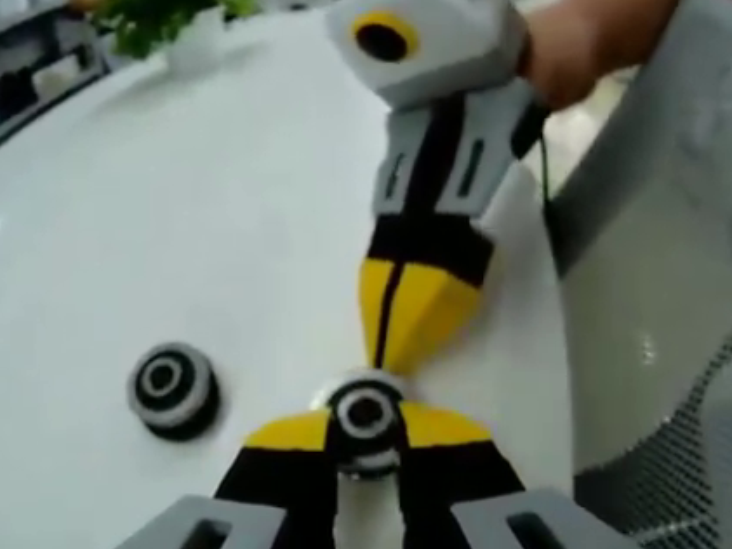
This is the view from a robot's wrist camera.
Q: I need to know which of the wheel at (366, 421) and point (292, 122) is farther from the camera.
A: point (292, 122)
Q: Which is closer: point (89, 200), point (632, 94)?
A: point (632, 94)
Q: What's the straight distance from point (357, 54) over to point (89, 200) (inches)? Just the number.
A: 12.2
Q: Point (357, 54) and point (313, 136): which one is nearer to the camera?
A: point (357, 54)
